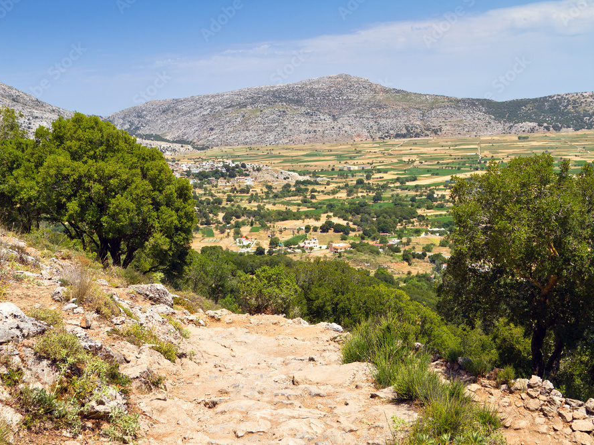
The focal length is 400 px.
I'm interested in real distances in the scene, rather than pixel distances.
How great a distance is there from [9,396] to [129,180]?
14.2 meters

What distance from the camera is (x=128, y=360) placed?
7.73m

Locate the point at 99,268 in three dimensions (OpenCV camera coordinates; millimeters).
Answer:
(-6631, 1557, 13636)

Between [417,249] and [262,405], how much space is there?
2979 inches

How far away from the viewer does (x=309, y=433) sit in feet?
19.7

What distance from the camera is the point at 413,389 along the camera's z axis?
6723 millimetres

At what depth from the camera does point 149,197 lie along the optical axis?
1911 centimetres

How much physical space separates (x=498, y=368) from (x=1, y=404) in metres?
9.44

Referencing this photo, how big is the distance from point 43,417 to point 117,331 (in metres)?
2.91

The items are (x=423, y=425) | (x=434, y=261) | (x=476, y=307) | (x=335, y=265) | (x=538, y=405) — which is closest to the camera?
(x=423, y=425)

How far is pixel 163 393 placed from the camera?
7.33 metres

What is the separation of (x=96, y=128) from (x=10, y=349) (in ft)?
54.4

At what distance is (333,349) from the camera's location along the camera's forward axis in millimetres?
11006

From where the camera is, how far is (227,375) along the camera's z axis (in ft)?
29.2

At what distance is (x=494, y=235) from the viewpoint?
35.2ft

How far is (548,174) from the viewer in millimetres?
11617

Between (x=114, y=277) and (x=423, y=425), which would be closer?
(x=423, y=425)

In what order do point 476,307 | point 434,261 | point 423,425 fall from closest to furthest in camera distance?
point 423,425
point 476,307
point 434,261

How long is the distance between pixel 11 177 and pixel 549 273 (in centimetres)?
2060

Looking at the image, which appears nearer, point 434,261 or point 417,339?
point 417,339

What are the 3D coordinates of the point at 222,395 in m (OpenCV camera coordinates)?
(-1.43, 3.31, 7.67)

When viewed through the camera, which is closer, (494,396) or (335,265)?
(494,396)

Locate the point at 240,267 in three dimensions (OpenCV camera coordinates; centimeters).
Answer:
(-640, 513, 4585)
